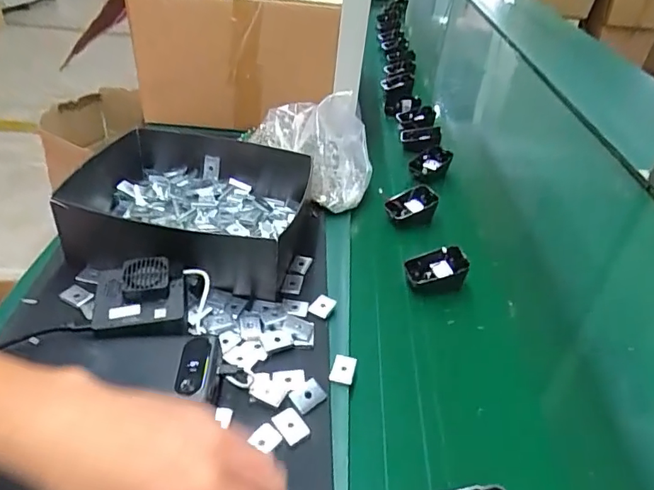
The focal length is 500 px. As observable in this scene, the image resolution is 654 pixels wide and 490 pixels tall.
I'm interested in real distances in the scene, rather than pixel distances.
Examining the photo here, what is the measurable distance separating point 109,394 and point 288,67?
0.869 m

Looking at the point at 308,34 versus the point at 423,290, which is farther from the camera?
the point at 308,34

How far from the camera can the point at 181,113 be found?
1.005 m

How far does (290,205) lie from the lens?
623mm

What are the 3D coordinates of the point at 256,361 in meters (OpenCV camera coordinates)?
(-0.065, 0.106, 0.452)

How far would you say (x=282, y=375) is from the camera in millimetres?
434

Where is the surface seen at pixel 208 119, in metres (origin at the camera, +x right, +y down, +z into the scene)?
(-0.239, -0.253, 0.999)

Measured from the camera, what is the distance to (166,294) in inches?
17.64

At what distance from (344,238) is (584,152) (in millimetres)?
544

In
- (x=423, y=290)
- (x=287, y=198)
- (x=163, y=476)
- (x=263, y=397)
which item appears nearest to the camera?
(x=163, y=476)

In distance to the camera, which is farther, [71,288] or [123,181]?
[123,181]

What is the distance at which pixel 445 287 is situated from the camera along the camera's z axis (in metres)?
0.560

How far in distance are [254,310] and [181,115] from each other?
2.130ft

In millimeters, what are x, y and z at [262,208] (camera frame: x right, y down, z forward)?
(-80, -45, 611)

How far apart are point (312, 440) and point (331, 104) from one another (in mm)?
437

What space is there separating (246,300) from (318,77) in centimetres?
64.4

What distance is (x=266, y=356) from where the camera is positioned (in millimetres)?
456

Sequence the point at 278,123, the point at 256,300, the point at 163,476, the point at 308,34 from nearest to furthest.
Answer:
1. the point at 163,476
2. the point at 256,300
3. the point at 278,123
4. the point at 308,34

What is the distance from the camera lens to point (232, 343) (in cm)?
46.2

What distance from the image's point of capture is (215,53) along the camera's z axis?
83.9 centimetres

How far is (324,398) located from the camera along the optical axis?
422 mm

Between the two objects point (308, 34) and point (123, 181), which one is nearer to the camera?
point (123, 181)

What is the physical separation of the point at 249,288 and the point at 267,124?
0.309m
